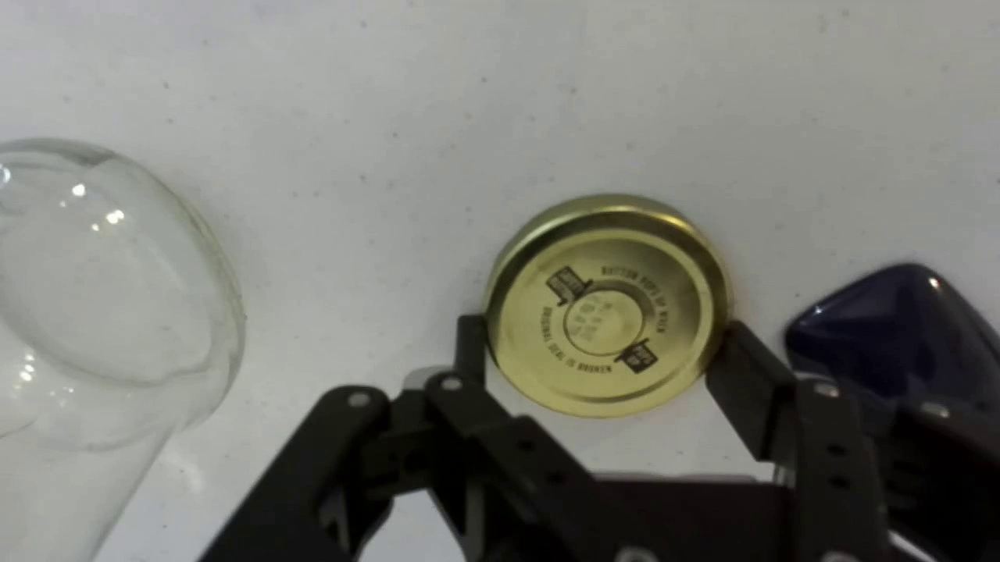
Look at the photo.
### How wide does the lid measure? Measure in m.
0.064 meters

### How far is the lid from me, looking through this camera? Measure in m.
0.153 meters

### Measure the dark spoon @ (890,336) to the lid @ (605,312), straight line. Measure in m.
0.074 meters

